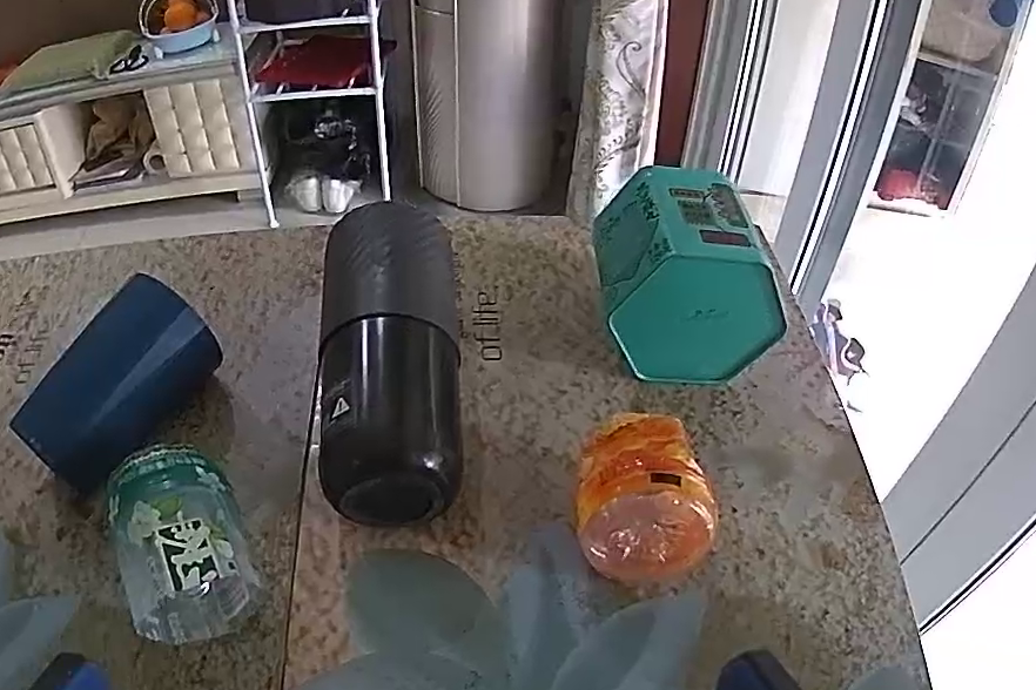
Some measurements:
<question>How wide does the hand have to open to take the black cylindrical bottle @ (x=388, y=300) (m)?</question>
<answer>0.069</answer>
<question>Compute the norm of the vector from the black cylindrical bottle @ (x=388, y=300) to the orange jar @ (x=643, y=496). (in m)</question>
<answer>0.160</answer>
